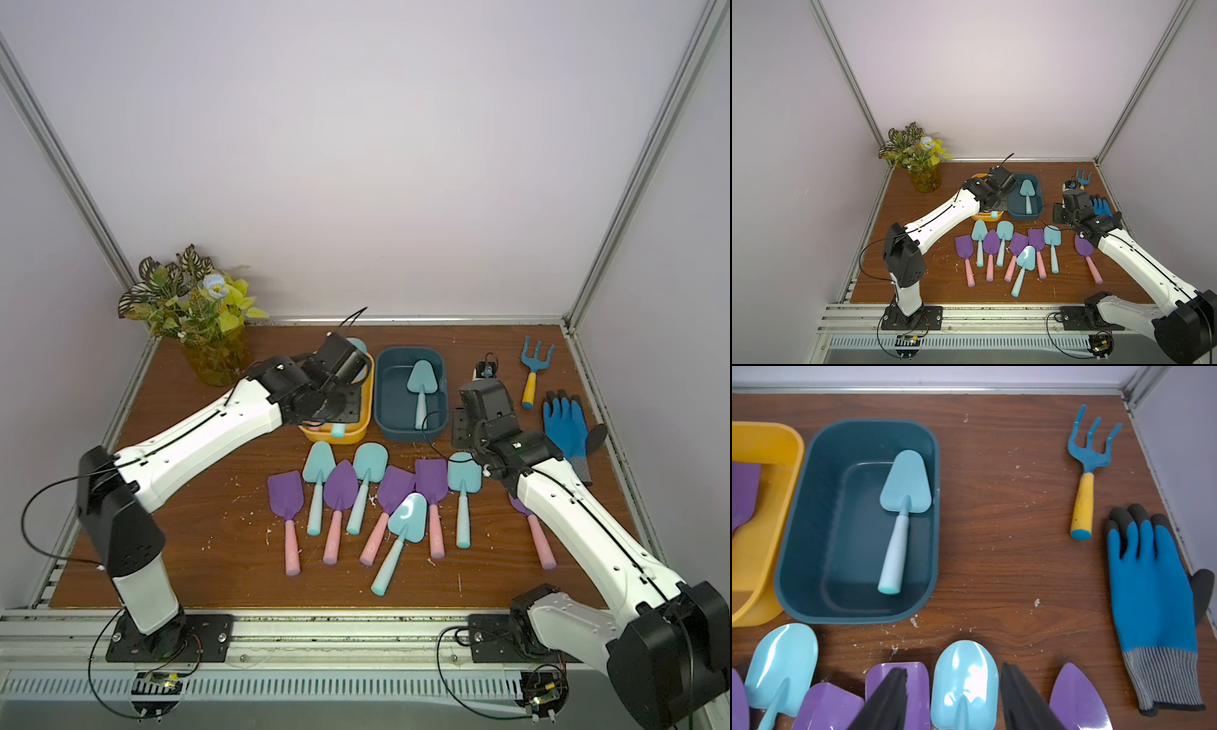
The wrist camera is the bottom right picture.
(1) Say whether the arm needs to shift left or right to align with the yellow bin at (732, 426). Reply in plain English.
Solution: Left, as far as I can tell.
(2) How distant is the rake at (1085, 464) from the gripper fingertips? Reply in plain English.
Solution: About 15.5 inches from the rake at (1085, 464).
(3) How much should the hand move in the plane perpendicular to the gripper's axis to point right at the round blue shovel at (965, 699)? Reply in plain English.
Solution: 0.7 inches to the right and 5.9 inches down, then it's aligned.
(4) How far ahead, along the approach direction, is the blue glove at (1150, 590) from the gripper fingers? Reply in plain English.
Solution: 6.9 inches.
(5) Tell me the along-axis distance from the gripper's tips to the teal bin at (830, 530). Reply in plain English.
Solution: The teal bin at (830, 530): 8.7 inches.
